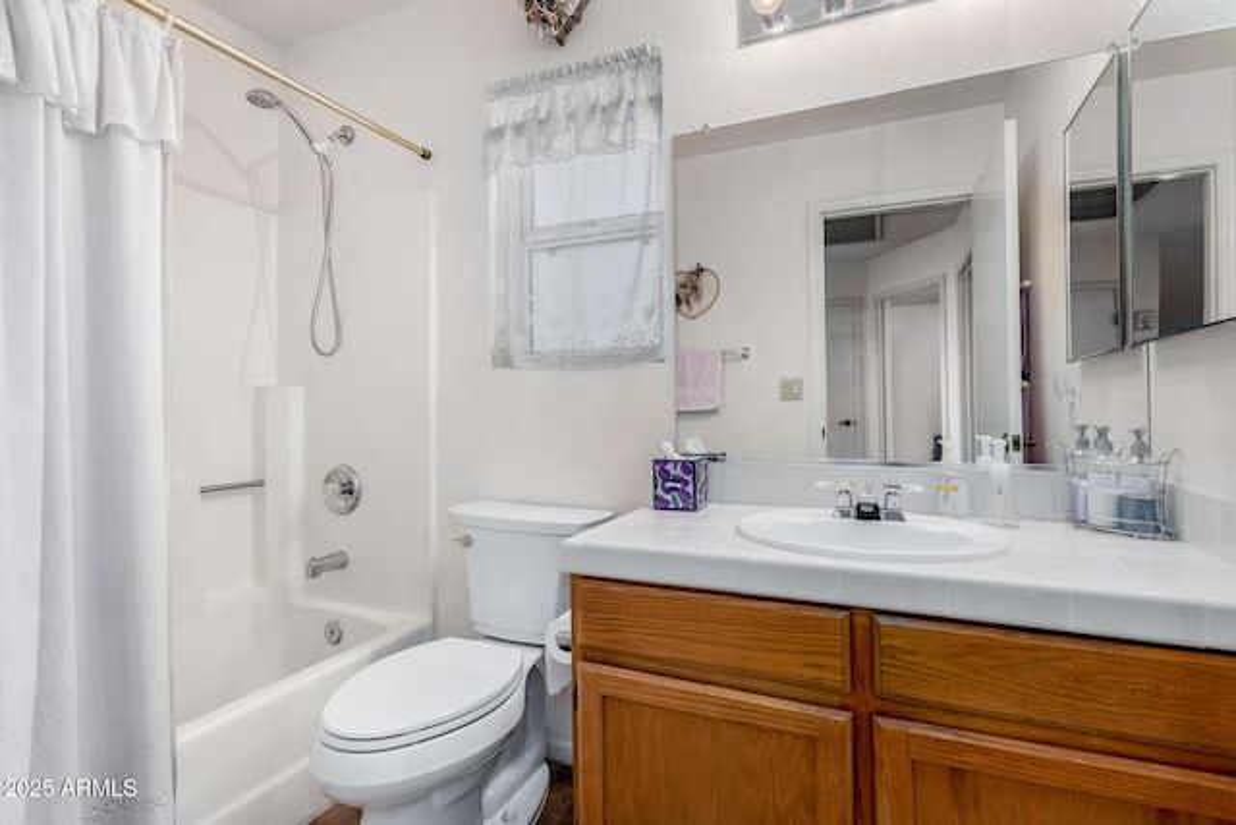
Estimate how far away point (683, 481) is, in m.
1.521
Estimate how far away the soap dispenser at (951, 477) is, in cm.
139.1
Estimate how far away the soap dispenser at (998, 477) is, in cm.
133.0
